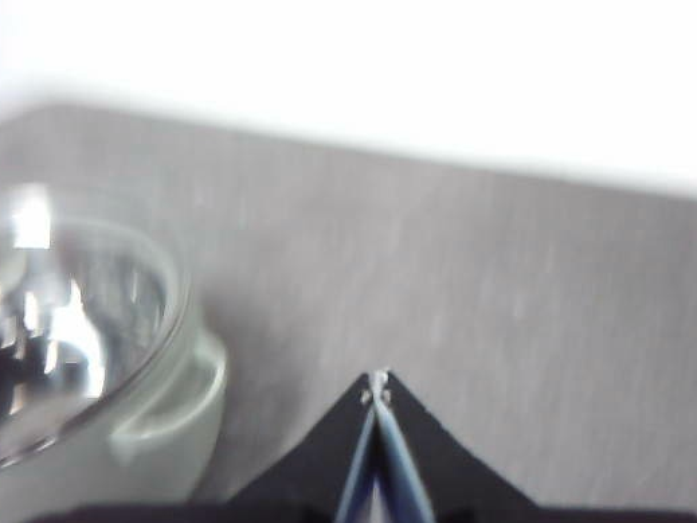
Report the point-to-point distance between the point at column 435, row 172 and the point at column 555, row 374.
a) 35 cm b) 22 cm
a)

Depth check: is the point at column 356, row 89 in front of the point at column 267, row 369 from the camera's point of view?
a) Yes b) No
b)

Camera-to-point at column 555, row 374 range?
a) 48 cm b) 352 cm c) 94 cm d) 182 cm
a)

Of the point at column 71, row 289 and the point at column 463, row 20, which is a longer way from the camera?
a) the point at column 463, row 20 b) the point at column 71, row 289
a)

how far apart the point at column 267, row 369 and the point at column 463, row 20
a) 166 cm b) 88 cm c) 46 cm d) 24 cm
c)

